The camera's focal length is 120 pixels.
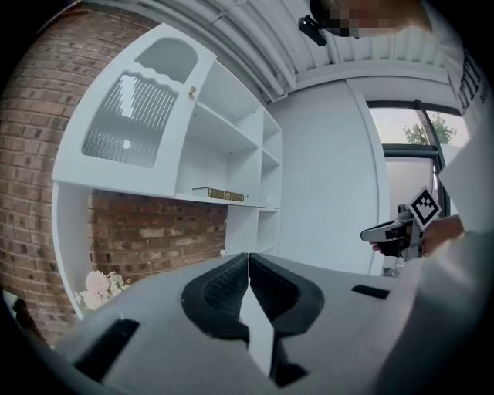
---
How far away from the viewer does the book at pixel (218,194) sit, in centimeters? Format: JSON {"value_cm": 49.5}
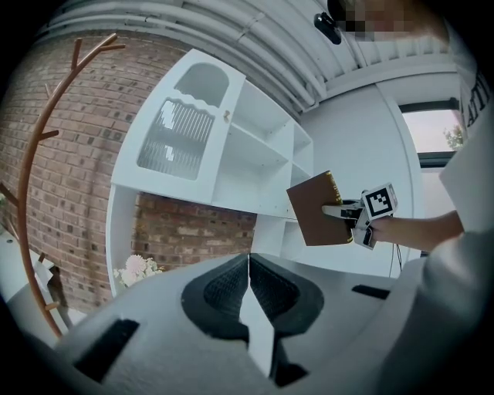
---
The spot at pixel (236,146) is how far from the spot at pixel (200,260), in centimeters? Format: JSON {"value_cm": 70.1}
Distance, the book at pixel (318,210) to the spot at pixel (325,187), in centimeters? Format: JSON {"value_cm": 7.7}
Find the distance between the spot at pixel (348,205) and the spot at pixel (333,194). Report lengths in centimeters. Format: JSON {"value_cm": 5.3}
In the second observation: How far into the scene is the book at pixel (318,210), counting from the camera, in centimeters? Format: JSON {"value_cm": 32.9}
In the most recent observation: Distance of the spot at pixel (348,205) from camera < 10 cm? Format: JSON {"value": false}
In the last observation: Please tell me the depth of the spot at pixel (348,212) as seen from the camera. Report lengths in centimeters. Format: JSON {"value_cm": 23.7}
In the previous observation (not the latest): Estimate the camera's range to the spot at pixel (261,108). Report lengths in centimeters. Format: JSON {"value_cm": 64.2}
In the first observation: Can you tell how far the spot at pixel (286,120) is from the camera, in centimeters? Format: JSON {"value_cm": 120.9}
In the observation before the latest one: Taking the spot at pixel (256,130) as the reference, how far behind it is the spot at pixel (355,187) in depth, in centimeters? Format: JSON {"value_cm": 10.9}
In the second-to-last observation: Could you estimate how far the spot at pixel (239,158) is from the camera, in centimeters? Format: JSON {"value_cm": 68.8}
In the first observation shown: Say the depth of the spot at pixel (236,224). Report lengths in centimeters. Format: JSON {"value_cm": 66.8}
